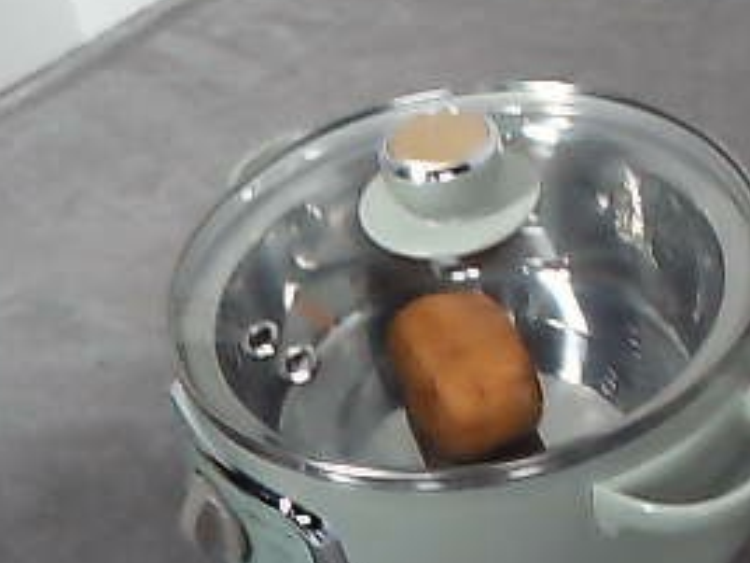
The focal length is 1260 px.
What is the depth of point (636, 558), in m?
0.45
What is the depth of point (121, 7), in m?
1.60
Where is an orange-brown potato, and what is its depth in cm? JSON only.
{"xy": [471, 390], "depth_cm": 51.0}
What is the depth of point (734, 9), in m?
0.86
